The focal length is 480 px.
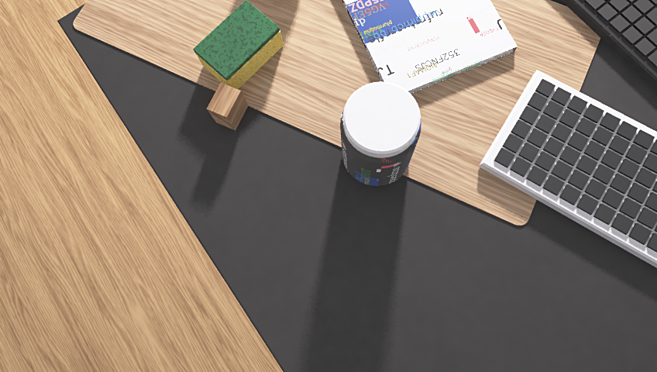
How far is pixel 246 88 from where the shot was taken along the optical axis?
0.57 metres

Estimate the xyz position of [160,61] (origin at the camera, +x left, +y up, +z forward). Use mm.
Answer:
(202, 150, 581)

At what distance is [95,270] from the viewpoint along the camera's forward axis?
4.583 feet

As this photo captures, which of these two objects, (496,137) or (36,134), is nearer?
(496,137)

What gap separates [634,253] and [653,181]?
0.08m

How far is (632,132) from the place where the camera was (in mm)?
512

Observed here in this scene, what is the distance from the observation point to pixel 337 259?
1.683 feet

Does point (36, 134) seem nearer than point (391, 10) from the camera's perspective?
No

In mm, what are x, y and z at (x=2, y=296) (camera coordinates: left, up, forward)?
(942, -319, 1391)

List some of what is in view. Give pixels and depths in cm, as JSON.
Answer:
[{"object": "block", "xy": [228, 106], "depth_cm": 51.9}, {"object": "jar", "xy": [379, 132], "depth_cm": 42.9}, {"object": "sponge", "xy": [239, 45], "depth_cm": 53.8}]

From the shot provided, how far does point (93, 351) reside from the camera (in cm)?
134.0

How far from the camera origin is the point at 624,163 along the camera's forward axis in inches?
19.85

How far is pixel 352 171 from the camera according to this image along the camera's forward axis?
0.51m

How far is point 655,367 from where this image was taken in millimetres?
471

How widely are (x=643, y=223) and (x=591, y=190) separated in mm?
59

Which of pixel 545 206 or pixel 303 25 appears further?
pixel 303 25

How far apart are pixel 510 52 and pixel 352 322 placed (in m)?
0.36

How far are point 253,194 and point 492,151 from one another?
264 millimetres
